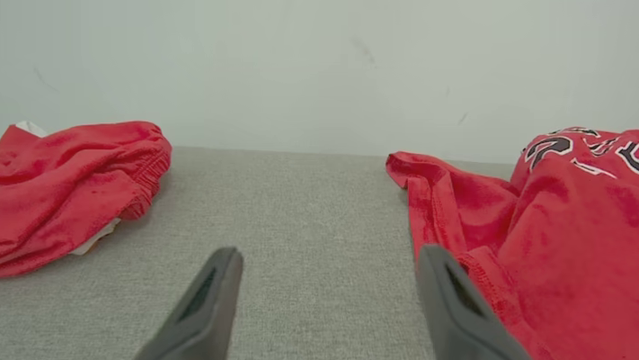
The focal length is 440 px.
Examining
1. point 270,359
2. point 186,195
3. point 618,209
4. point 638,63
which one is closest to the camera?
point 270,359

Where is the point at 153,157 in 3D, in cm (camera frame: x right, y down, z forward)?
(-12.0, -1.5, 32.0)

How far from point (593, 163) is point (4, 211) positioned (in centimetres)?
36.9

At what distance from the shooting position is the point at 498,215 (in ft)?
1.024

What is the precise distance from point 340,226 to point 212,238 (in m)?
0.091

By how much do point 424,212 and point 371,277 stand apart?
0.089 m

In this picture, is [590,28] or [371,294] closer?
[371,294]

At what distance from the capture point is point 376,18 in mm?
597

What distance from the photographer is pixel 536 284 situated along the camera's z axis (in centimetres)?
23.5

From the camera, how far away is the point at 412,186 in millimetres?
357

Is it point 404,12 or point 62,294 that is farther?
point 404,12

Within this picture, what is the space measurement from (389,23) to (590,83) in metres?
0.318

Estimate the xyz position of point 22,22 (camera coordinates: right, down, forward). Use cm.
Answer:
(-37.4, -19.9, 56.3)

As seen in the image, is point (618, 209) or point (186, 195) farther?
point (186, 195)

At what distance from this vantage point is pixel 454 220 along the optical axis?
311mm

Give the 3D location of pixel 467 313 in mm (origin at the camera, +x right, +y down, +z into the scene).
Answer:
(28, 25, 80)

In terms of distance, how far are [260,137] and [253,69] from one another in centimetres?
9.5

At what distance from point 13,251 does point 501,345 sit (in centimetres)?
25.8

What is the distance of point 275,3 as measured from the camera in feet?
1.900

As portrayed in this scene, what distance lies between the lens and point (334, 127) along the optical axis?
0.653 m

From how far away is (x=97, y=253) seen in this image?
273mm

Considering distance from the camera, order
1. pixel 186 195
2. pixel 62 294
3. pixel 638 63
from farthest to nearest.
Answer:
pixel 638 63 → pixel 186 195 → pixel 62 294

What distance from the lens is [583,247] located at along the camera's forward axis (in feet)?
0.828
